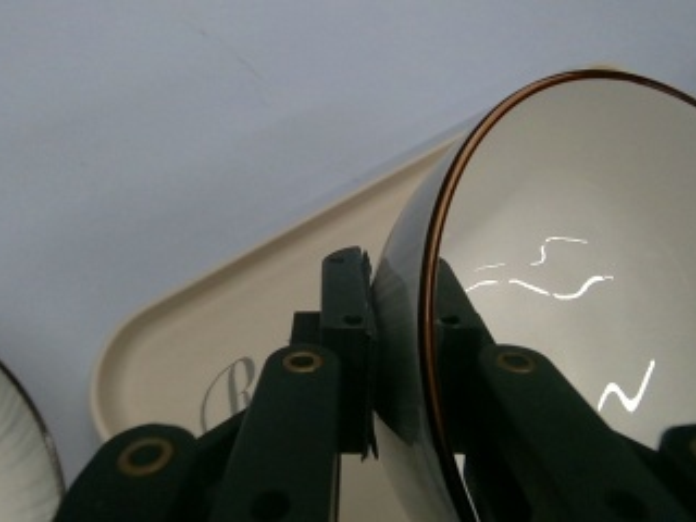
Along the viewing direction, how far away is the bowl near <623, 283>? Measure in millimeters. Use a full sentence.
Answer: The bowl near <623, 283> has a depth from the camera of 113 mm.
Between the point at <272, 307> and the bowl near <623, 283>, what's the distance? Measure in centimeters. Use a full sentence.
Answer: The distance of the point at <272, 307> from the bowl near <623, 283> is about 13.5 cm.
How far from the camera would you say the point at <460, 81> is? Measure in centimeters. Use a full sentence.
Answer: The point at <460, 81> lies at roughly 29.8 cm from the camera.
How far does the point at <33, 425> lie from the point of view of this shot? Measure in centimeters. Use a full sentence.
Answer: The estimated depth of the point at <33, 425> from the camera is 14.9 cm.
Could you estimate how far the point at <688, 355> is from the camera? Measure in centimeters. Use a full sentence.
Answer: Looking through the camera, the point at <688, 355> is about 11.1 cm away.
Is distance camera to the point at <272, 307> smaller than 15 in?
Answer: yes
